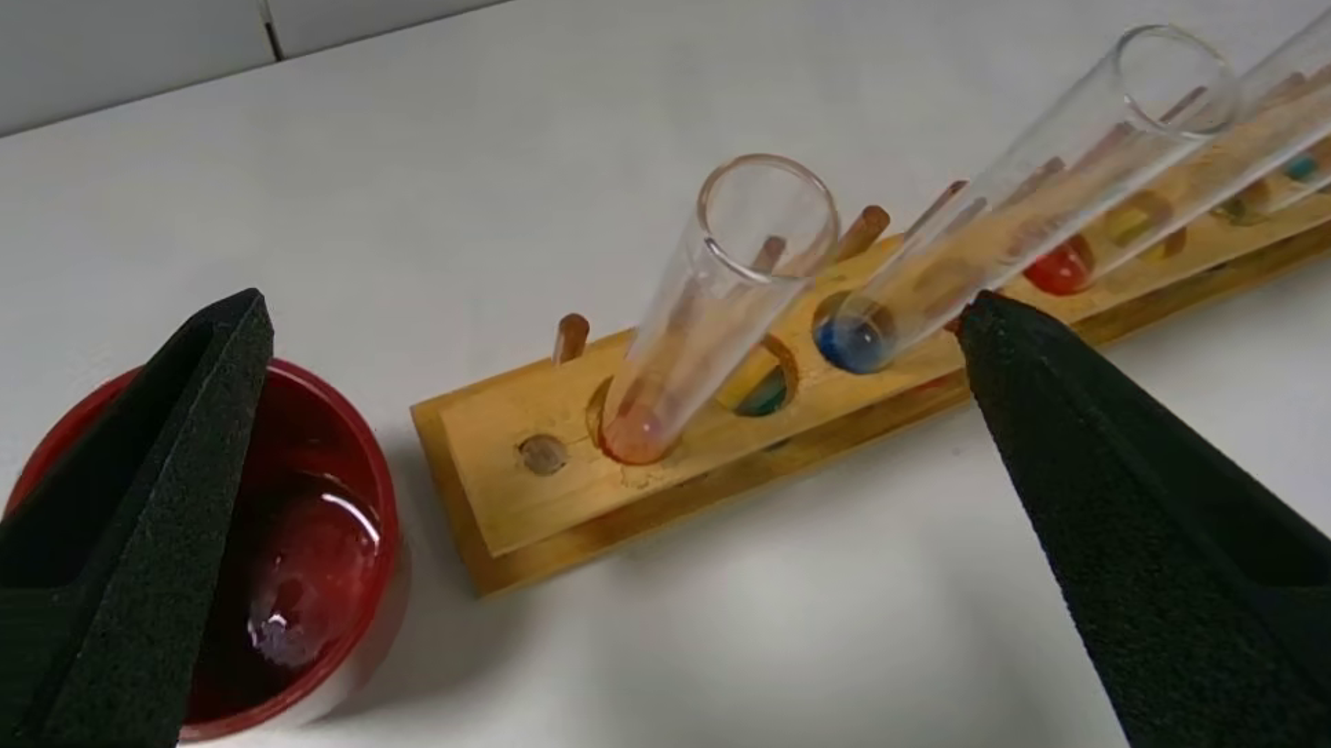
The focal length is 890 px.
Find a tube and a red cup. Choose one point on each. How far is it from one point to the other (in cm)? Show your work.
Tube: pixel (1148, 104), depth ≈ 12.4 cm
Red cup: pixel (314, 418), depth ≈ 21.8 cm
Offset across the image ≈ 15.0 cm
Depth offset = 21.8 - 12.4 = 9.4 cm
Straight-line distance = sqrt(offset across the image^2 + depth offset^2) = sqrt(15.0^2 + 9.4^2) = 17.7 cm
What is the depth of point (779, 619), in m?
0.274
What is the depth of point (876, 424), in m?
0.295
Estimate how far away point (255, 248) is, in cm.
31.6
